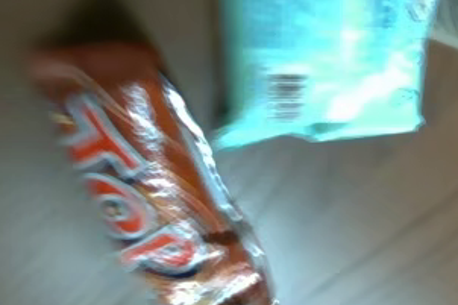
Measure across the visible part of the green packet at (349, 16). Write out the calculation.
True size ~ 7.3 cm
Edge pixels: (224, 11), (432, 20)
Apparent size = sqrt((432 - 224)**2 + (20 - 11)**2) = 208 px
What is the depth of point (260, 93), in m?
0.177
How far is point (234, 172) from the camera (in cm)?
21.9
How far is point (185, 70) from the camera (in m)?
0.194
